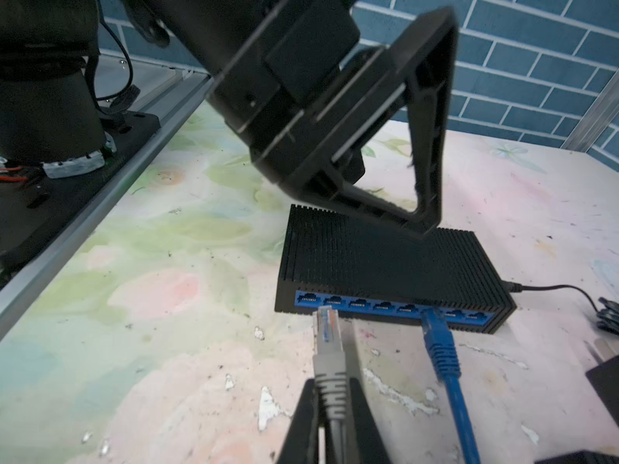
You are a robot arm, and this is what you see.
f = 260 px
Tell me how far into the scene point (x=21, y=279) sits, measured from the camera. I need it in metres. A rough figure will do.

It's about 0.15 m away.

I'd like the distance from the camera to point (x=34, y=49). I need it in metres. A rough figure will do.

Its depth is about 0.17 m.

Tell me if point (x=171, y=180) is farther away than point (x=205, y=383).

yes

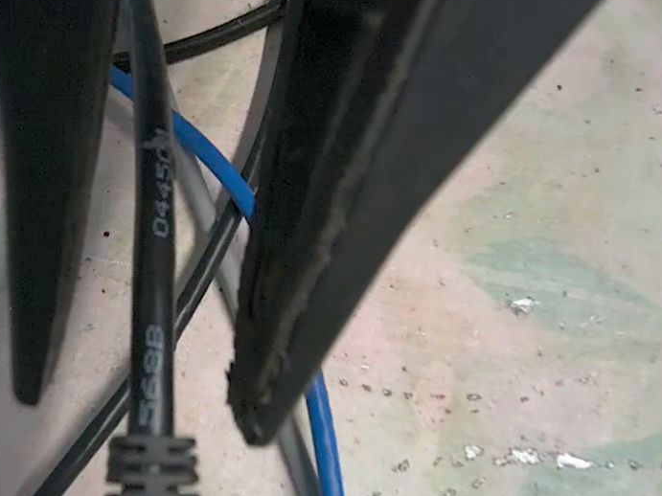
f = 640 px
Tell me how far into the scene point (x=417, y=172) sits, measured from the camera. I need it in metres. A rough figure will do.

It's about 0.07 m away.

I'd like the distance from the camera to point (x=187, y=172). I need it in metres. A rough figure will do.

Its depth is about 0.21 m.

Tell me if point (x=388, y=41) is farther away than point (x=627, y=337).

no

